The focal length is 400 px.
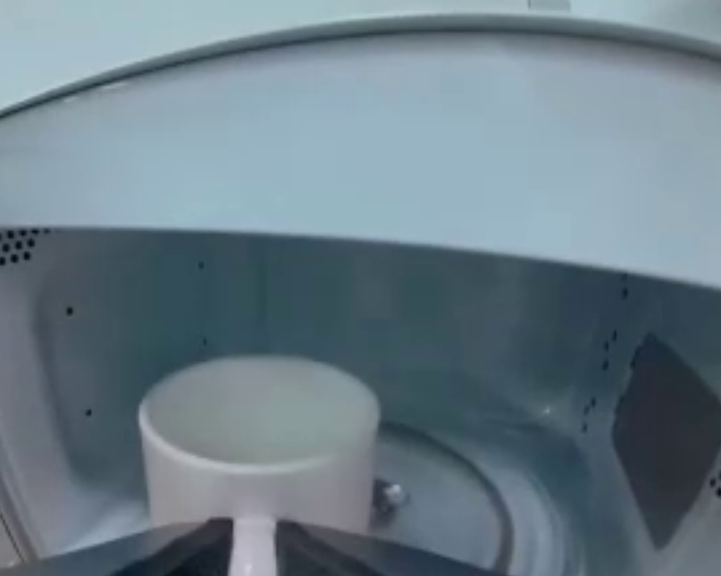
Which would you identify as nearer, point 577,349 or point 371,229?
point 371,229

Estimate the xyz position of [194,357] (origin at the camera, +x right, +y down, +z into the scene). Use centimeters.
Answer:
(-13.0, 5.5, 29.8)

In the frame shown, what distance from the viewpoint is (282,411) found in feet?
0.448

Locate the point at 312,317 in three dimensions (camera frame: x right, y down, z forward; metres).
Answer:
(-0.044, 0.027, 0.375)

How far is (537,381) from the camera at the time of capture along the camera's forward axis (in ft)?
1.076

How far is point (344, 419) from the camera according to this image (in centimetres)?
13.4

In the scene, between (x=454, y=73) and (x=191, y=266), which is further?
(x=191, y=266)

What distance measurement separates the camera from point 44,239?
0.465 feet

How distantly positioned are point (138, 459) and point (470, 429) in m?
0.247

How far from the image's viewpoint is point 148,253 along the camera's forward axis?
24.2 centimetres

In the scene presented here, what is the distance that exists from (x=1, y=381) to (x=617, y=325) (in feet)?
1.148

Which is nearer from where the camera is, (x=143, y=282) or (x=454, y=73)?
(x=454, y=73)

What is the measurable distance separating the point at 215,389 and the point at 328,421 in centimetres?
4.2

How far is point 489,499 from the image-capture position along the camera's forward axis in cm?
24.1

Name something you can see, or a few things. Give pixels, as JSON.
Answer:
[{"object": "cup", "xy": [255, 435]}]

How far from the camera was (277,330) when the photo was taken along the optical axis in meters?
0.390

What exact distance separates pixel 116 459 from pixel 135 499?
0.096 feet

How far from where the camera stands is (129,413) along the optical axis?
0.227 metres
